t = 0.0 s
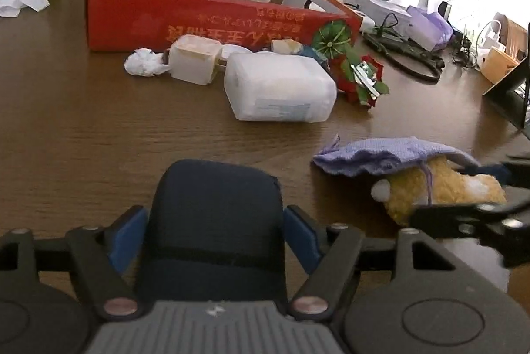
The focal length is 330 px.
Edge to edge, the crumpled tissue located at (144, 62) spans 27 mm.
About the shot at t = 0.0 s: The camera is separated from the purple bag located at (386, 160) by 186 mm.
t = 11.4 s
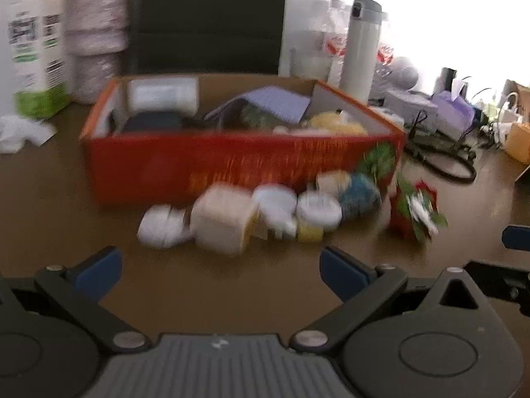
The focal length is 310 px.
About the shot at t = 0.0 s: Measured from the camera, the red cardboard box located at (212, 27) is 335 mm away.
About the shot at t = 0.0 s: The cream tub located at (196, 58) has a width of 45 mm.
